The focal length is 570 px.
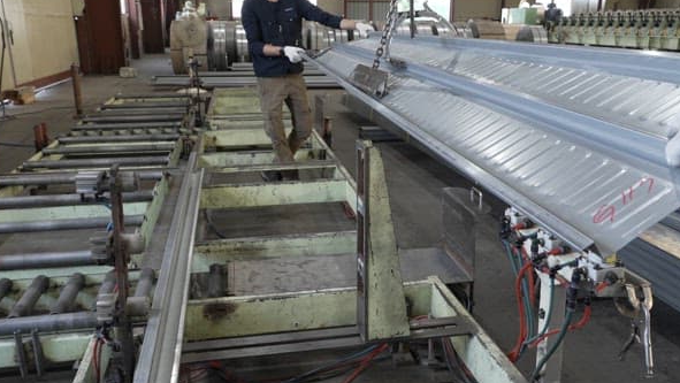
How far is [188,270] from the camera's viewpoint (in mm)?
1860

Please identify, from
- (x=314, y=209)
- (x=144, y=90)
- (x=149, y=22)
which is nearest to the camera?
(x=314, y=209)

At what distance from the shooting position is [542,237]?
1.36m

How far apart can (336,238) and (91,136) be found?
104 inches

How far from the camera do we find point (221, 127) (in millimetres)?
4310

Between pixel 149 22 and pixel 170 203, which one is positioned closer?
pixel 170 203

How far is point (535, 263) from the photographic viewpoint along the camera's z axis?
135 cm

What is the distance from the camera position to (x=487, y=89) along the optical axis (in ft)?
7.20

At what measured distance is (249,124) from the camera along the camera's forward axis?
14.3 ft

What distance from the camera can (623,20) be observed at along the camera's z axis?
29.7 feet

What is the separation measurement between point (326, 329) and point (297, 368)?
14.1 inches

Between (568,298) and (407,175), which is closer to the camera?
(568,298)

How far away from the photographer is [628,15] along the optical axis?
8.98 m

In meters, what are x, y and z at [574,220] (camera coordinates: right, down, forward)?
(0.48, 0.06, 1.17)

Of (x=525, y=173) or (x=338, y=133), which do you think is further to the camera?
(x=338, y=133)

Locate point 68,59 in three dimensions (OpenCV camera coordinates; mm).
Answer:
(-5027, -2450, 10587)

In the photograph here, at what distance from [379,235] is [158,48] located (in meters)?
17.1

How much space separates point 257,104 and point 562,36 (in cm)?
705

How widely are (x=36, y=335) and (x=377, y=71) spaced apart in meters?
1.95

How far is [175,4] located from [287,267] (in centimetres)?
1839

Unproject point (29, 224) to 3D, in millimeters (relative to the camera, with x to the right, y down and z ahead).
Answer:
(-1331, 143, 2450)

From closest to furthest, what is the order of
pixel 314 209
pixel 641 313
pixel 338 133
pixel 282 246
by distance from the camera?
pixel 641 313 < pixel 282 246 < pixel 314 209 < pixel 338 133

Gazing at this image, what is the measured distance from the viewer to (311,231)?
3.32 meters
